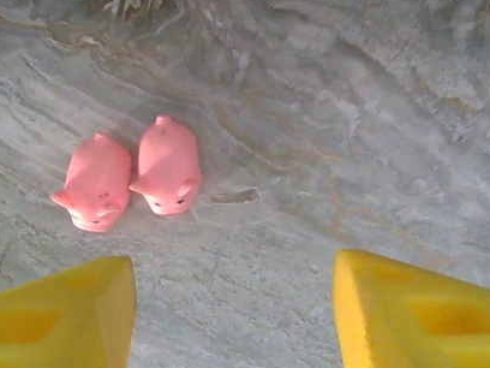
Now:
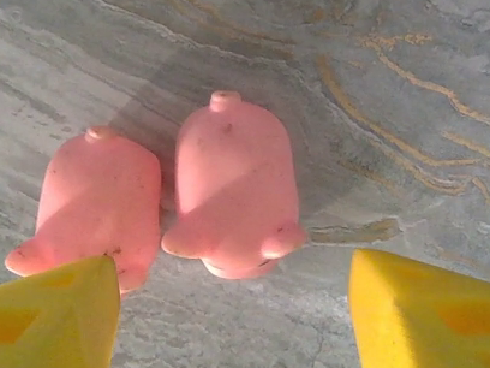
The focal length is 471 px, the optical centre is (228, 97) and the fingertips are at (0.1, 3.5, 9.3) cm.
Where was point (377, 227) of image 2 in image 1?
[246, 194]
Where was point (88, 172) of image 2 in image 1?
[94, 153]
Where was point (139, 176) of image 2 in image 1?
[120, 160]
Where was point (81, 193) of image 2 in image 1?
[90, 163]
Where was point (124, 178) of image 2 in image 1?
[112, 159]
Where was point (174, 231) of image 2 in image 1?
[136, 183]
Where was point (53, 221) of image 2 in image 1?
[75, 179]
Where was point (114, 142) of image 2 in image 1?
[108, 140]
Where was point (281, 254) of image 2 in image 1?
[193, 206]
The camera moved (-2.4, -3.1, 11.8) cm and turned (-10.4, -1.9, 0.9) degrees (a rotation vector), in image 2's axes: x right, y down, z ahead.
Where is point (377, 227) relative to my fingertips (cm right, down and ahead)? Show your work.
Same point in image 1: (246, 194)
Lens distortion: small
Corrected for the turn = (246, 194) rotated by (10.4, 1.9, -0.9) degrees = (262, 107)
Disparity in y = 107 - 227 = -120 px
Pixels from centre = 107 - 97 = 10 px
Depth = (focal length * move down - pixels from centre * move ahead) / disparity = (471 * (-3.1) - 10 * 11.8) / (-120) = (-1460.1 - 118) / (-120) = -1578.1 / (-120) = 13.2 cm
Right of the camera = (x - centre x) * depth / focal length = (377 - 228) * 13.2 / 471 = 4.2 cm
Down from the camera = (y - centre y) * depth / focal length = (227 - 97) * 13.2 / 471 = 3.6 cm
Offset = (right, down, depth) - fingertips = (4.2, 3.6, 13.2) - (0.1, 3.5, 9.3) = (4.1, 0.1, 3.9) cm
Between the fingers? no
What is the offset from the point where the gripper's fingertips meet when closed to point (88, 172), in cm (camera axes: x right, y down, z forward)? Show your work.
Same point in image 1: (94, 153)
Lens distortion: small
Corrected for the turn = (94, 153) rotated by (10.4, 1.9, -0.9) degrees = (112, 69)
Disparity in y = 69 - 172 = -103 px
Pixels from centre = 69 - 97 = -28 px
Depth = (focal length * move down - pixels from centre * move ahead) / disparity = (471 * (-3.1) - (-28) * 11.8) / (-103) = (-1460.1 - (-330.4)) / (-103) = -1129.7 / (-103) = 11.0 cm
Right of the camera = (x - centre x) * depth / focal length = (88 - 228) * 11.0 / 471 = -3.3 cm
Down from the camera = (y - centre y) * depth / focal length = (172 - 97) * 11.0 / 471 = 1.8 cm
Offset = (right, down, depth) - fingertips = (-3.3, 1.8, 11.0) - (0.1, 3.5, 9.3) = (-3.4, -1.7, 1.7) cm
Between the fingers? no
